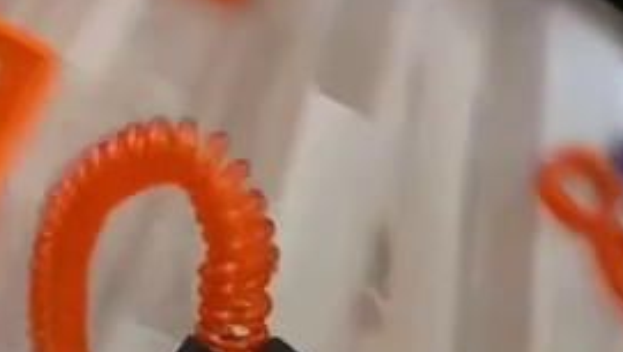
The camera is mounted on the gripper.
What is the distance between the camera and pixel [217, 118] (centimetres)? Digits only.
31.1

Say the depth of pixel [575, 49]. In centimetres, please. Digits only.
47.3

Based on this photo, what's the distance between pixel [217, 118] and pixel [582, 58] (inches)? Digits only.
10.0

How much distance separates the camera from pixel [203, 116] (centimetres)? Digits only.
30.8

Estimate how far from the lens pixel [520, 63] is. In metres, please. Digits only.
0.439

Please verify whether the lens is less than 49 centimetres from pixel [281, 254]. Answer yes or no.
Yes

